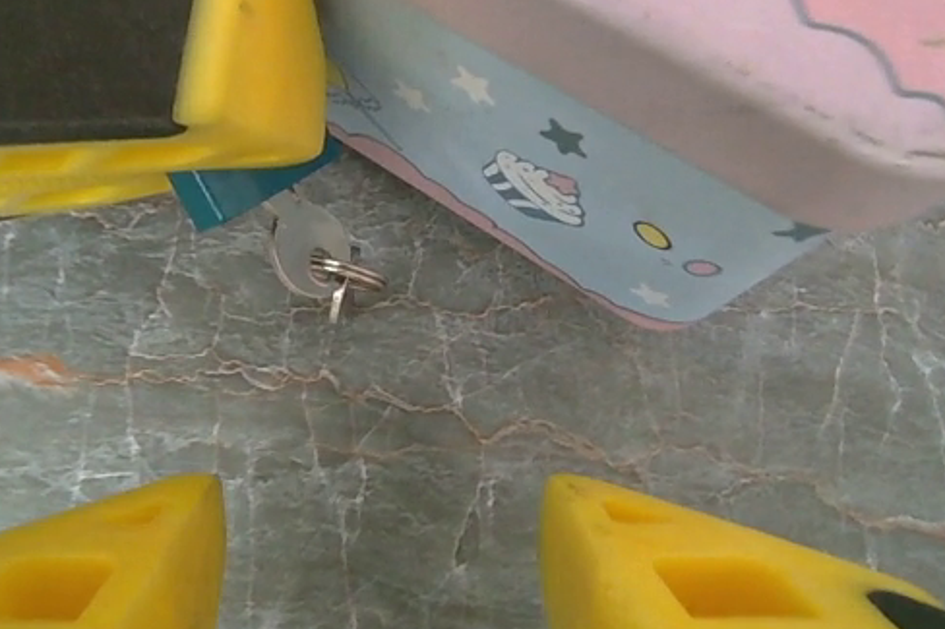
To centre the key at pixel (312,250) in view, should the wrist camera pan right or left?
left
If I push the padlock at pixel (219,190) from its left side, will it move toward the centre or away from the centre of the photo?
toward the centre
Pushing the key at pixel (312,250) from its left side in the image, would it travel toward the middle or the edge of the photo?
the middle
